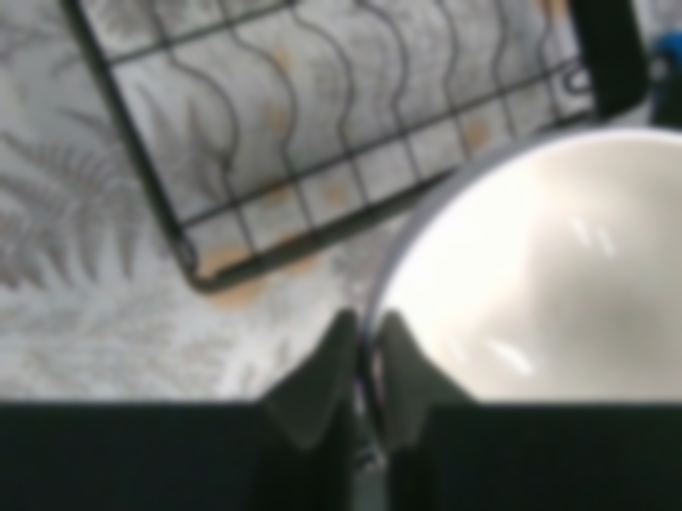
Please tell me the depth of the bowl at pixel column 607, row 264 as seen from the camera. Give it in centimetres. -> 17.4
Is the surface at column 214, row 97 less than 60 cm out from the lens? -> yes
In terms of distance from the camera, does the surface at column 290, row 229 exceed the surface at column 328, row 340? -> yes
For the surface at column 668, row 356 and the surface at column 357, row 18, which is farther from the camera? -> surface at column 357, row 18
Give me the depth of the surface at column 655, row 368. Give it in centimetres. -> 17.1
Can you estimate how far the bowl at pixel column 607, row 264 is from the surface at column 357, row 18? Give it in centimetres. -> 23.2
